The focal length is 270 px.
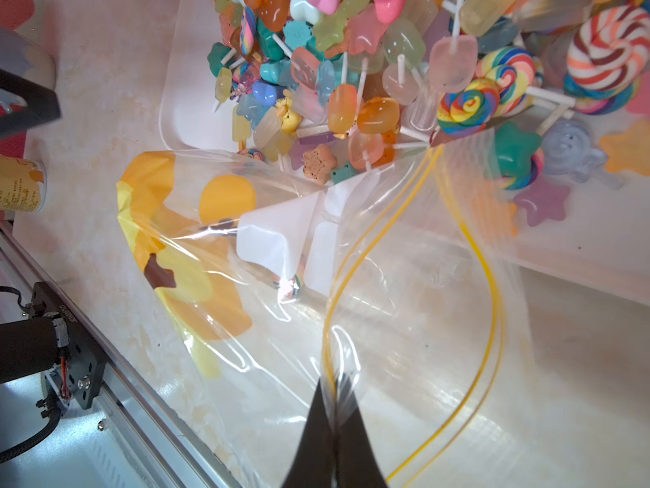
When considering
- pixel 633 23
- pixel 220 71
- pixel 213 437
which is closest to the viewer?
pixel 633 23

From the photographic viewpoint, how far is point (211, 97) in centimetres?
23.5

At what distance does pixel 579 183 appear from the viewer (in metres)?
0.12

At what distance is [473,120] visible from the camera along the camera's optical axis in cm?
11.9

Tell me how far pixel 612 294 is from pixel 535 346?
3.8 cm

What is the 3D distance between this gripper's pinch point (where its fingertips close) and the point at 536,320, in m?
0.11

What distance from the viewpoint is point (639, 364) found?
116 mm

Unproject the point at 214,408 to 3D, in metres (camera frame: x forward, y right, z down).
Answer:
(0.232, -0.091, 0.127)

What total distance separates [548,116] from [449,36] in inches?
2.24

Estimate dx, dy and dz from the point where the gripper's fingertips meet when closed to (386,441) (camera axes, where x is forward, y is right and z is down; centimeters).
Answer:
(7.0, 3.4, 6.3)

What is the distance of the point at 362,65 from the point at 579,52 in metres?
0.09

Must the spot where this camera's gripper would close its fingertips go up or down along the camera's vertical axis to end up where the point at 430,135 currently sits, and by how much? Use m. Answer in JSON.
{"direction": "up", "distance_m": 0.100}

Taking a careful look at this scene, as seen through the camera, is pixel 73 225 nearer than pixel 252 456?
No

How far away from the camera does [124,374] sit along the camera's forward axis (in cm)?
30.7

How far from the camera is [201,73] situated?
0.24 meters

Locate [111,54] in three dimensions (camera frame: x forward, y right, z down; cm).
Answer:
(32.0, -25.1, -20.8)

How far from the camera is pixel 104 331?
1.078 ft

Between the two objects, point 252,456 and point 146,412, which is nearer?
point 252,456

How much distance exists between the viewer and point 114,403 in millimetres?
315

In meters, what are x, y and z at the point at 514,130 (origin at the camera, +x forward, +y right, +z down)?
(0.120, 0.085, -0.048)

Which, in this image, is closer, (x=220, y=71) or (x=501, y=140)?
(x=501, y=140)

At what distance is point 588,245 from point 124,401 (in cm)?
41.5

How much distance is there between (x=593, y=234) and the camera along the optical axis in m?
0.12

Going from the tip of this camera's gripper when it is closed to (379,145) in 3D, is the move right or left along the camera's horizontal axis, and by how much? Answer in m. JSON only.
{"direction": "right", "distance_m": 0.027}

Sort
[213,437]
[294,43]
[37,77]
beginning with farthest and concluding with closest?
[37,77], [213,437], [294,43]

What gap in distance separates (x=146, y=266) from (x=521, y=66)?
0.612 feet

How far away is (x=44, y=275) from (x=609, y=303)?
610mm
